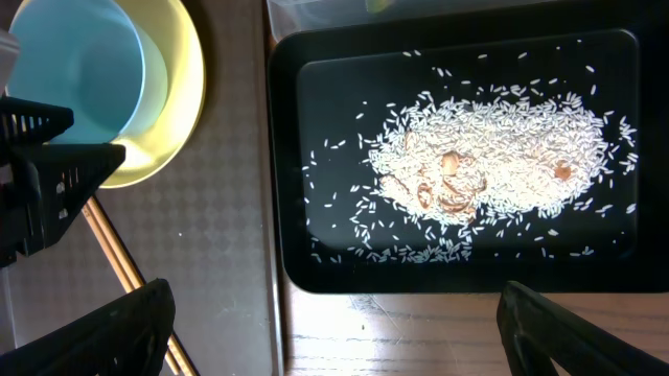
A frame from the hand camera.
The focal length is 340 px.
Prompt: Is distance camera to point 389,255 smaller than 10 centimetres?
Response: no

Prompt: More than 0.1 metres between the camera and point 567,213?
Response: yes

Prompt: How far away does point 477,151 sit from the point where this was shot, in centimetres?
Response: 26 centimetres

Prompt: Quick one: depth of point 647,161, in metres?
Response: 0.24 metres

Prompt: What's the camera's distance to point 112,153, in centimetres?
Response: 24 centimetres

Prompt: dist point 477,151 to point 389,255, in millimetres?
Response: 107 millimetres

